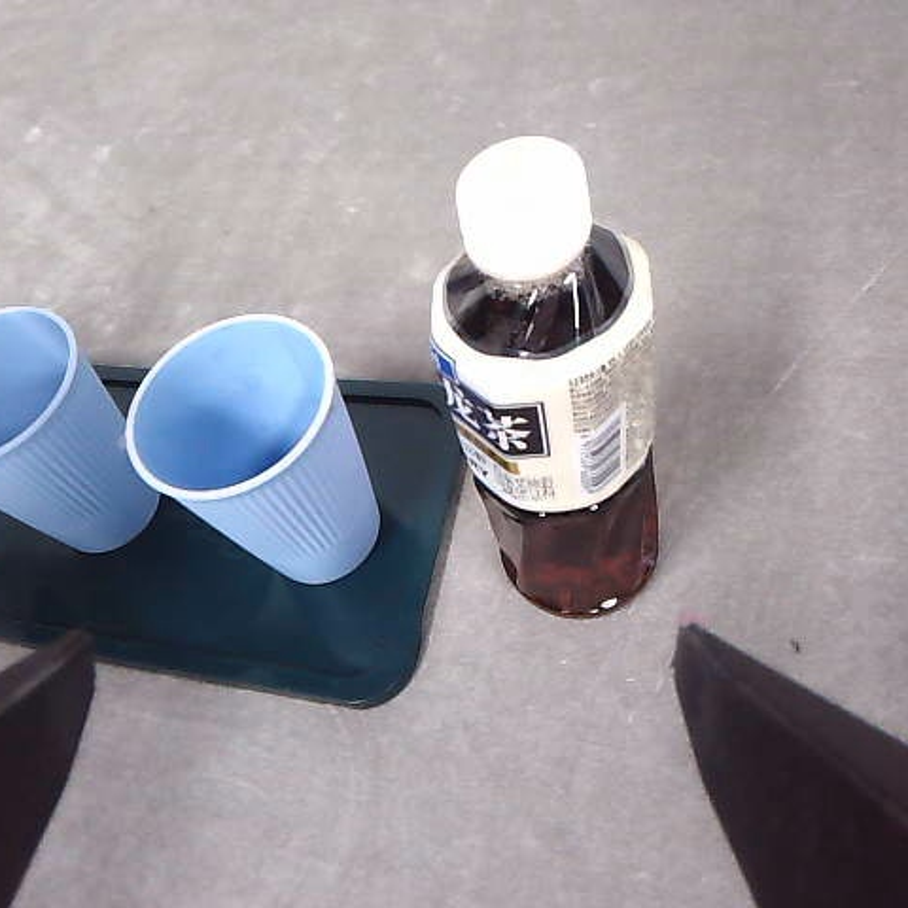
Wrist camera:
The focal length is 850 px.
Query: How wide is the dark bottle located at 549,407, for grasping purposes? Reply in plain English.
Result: The span of the dark bottle located at 549,407 from edge to edge is 58 mm.
